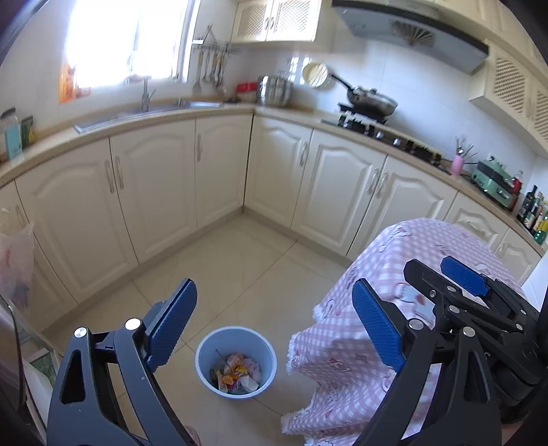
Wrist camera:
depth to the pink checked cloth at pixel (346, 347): 0.31 meters
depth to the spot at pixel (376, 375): 0.26 meters
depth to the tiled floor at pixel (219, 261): 1.17 meters
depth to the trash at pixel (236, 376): 0.61 meters
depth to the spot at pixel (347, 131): 0.92 meters
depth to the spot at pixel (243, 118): 1.11 meters
